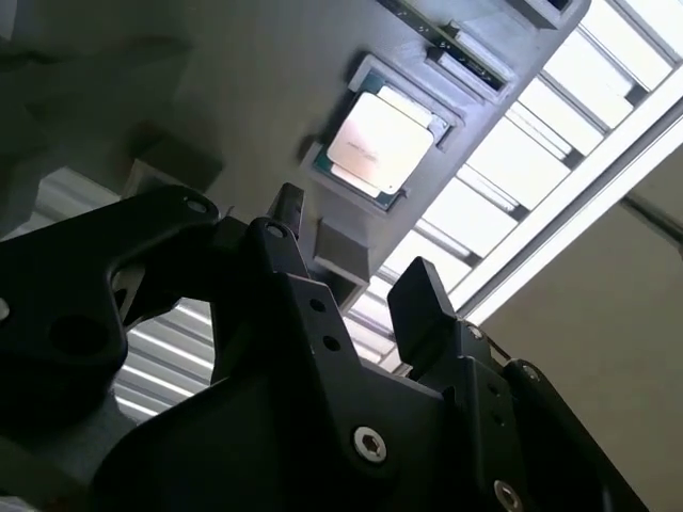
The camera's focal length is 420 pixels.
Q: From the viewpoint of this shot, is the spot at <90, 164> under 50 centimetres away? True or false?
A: True
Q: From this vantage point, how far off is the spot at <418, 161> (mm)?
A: 222 millimetres
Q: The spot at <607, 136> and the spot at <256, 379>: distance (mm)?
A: 233 millimetres
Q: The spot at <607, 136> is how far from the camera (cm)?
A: 22.3 centimetres
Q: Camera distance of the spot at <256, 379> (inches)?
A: 2.9 inches
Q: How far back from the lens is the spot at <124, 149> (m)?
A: 0.224 metres
